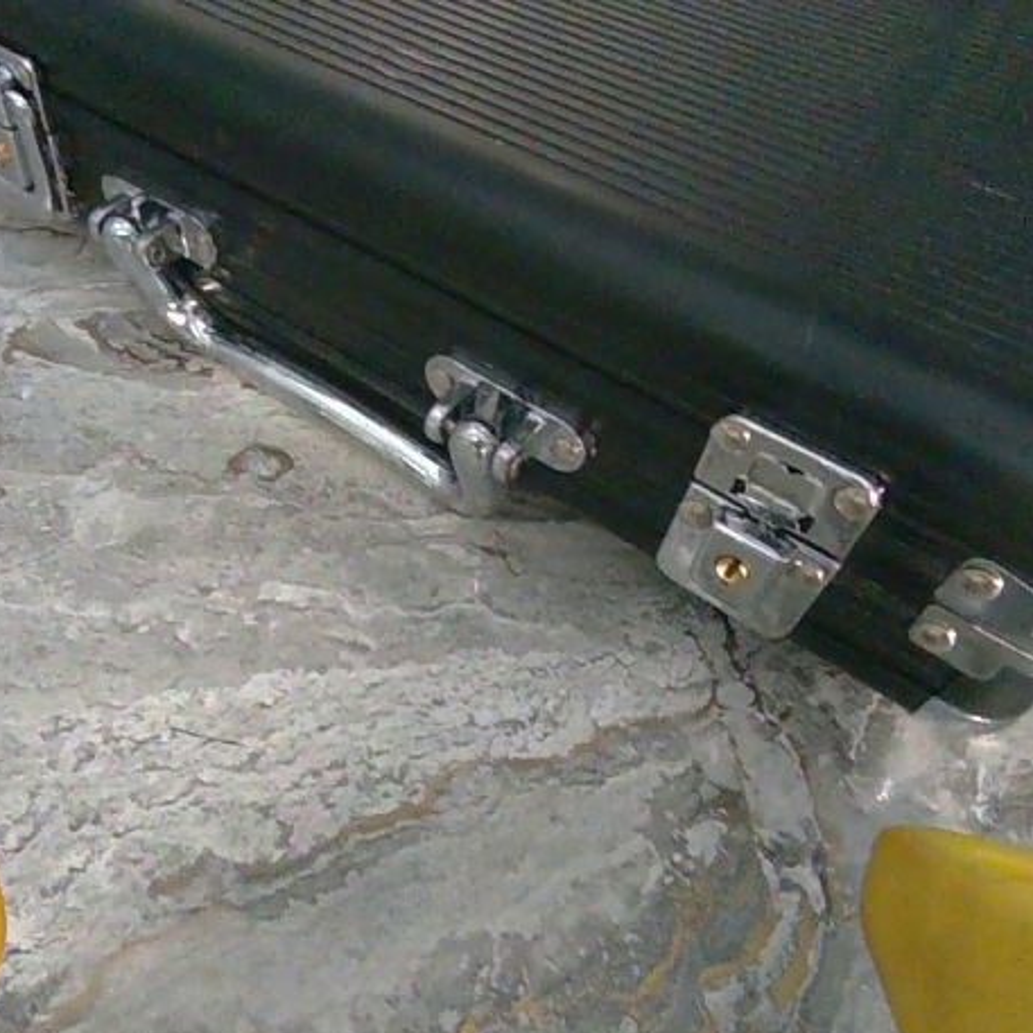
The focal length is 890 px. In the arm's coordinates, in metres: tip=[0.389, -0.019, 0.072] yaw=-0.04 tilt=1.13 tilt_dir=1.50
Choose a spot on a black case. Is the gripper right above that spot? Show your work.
Black case: pixel (839, 224)
Where the gripper would land: (415, 1000)
Gap right in the image ≈ 0.071 m
Gap up in the image ≈ 0.104 m
Image right, in the arm's axes = (cos(yaw), sin(yaw)) = (cos(-0.04), sin(-0.04)) = (0.999, -0.040)
Image up, in the arm's axes = (-sin(yaw), cos(yaw)) = (0.040, 0.999)
Move = gap right × image right + gap up × image up = 0.071 × (0.999, -0.040) + 0.104 × (0.040, 0.999) = (0.075, 0.101) m
Target = tip + move = (0.389, -0.019) + (0.075, 0.101) = (0.464, 0.082) m
Distance to move = √(0.075² + 0.101²) = 0.126 m
Lined up (within 0.02 m)? 0.126 ≥ 0.02, so no
